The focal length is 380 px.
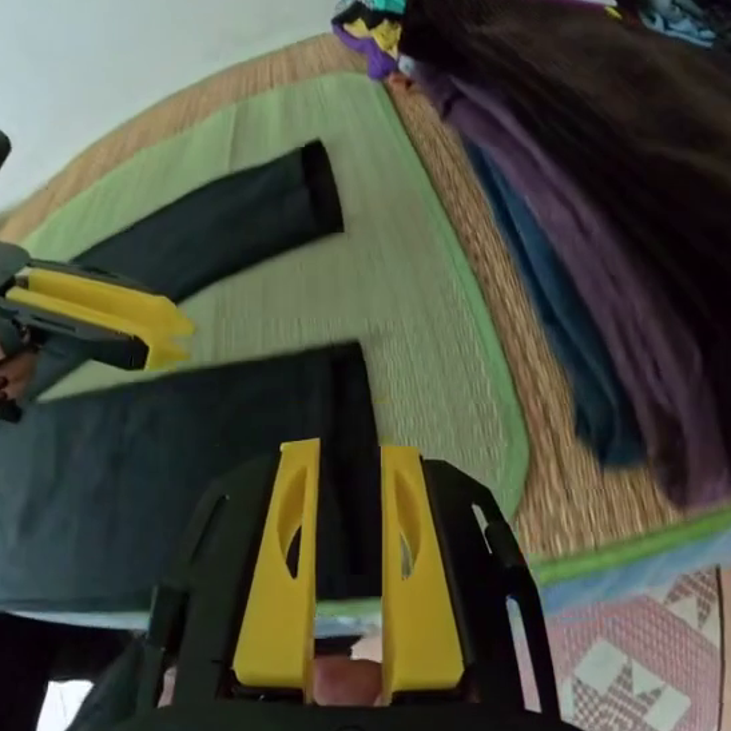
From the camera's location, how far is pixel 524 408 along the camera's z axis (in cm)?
28.0

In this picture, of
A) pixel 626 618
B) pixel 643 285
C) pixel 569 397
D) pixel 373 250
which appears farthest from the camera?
pixel 626 618

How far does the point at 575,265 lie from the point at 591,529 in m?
0.195

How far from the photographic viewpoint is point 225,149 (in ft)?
1.933

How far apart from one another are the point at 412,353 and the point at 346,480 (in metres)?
0.121

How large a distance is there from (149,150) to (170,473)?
2.516 feet

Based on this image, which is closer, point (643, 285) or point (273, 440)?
point (643, 285)

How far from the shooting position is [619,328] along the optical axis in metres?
0.223

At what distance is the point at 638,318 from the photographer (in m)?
0.203

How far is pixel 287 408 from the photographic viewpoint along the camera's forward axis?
0.317 metres

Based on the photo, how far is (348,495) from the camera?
0.269 metres

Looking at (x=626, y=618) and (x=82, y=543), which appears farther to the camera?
(x=626, y=618)

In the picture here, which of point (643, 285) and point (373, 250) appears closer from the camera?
point (643, 285)

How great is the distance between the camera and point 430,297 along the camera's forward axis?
348mm

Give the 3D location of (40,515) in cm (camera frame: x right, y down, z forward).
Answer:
(-41.1, 16.0, 33.9)

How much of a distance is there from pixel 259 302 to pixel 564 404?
308 millimetres

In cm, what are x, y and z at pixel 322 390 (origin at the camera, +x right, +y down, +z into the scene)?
(-3.6, 2.1, 31.8)

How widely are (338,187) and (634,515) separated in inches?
18.21

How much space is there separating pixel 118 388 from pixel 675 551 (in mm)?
571

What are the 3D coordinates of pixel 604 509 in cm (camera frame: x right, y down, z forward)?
(17.8, 9.6, 22.9)

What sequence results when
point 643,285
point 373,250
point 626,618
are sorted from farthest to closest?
point 626,618
point 373,250
point 643,285

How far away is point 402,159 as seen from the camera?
460mm

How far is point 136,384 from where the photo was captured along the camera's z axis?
1.252 ft
